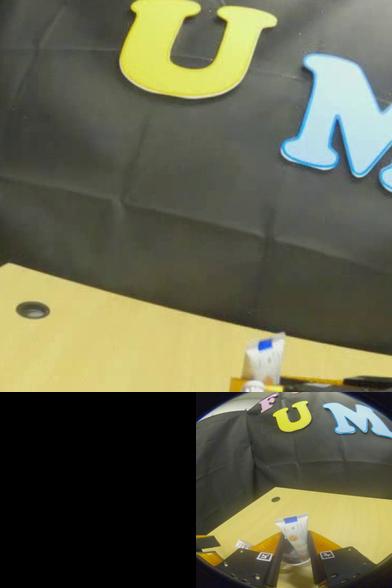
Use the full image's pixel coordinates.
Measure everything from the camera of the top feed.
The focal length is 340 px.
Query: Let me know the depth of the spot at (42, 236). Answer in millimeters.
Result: 792 mm or so.
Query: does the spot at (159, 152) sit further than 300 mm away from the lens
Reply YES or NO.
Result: YES
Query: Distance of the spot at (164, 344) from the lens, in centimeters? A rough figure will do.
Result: It's roughly 56 cm from the lens.
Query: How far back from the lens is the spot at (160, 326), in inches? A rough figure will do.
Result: Close to 25 in.
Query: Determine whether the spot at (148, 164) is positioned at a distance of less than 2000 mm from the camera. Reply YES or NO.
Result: YES
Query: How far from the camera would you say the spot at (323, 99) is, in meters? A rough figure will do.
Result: About 0.78 m.
